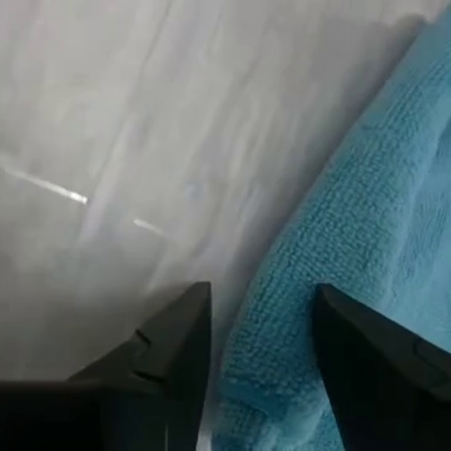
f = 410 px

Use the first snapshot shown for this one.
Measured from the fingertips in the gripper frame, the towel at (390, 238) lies 0.04m right, 0.01m up and 0.01m forward.
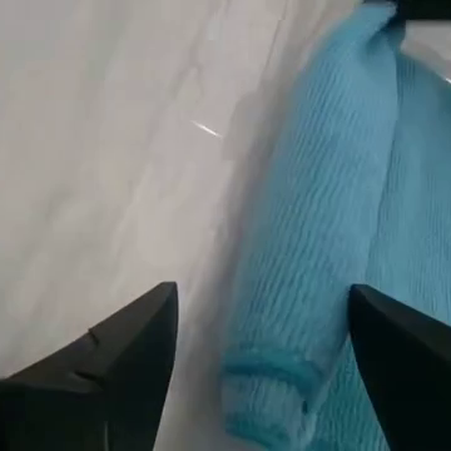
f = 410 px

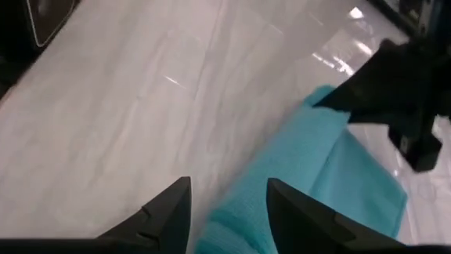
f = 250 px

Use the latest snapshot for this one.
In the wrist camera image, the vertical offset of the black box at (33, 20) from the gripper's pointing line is 0.07m up.
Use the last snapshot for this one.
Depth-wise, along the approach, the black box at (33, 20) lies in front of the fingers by 0.04m.
